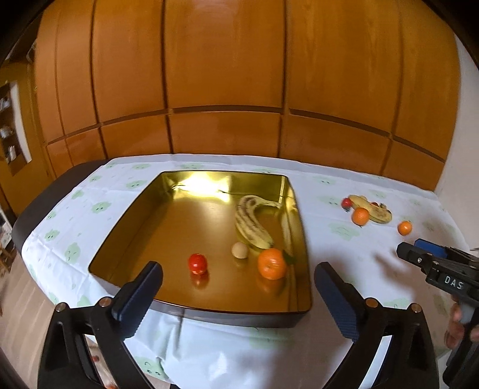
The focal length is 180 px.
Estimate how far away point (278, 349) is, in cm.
16.0
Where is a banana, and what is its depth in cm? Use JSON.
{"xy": [380, 214], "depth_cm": 32.1}
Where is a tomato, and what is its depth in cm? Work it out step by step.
Position in the image: (197, 262)
Opposite edges: (188, 264), (207, 264)
Apparent span = 207 - 188 = 19 px
Physical span ≈ 2.5 cm
Distance from the camera = focal length · physical span / apparent span = 180 · 2.5 / 19 = 23.7 cm
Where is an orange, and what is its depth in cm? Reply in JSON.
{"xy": [271, 265], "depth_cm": 21.6}
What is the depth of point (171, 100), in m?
0.503
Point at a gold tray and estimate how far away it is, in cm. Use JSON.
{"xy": [183, 214], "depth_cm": 34.6}
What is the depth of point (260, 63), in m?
0.396
